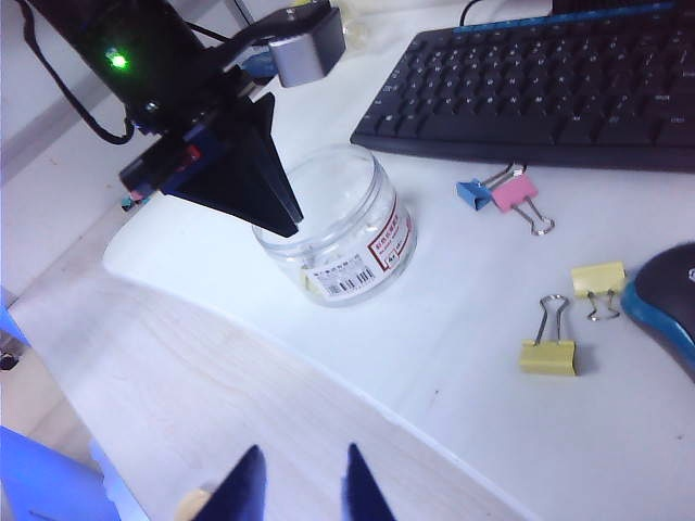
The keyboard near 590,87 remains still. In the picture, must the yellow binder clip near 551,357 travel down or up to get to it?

Up.

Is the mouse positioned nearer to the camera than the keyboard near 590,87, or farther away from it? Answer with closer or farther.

Closer.

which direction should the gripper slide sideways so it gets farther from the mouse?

Left.

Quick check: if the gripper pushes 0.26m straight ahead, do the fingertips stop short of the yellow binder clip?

No.

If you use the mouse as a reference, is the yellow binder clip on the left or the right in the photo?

Left.

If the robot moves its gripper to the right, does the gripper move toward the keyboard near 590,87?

Yes.

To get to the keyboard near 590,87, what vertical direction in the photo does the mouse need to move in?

Up.

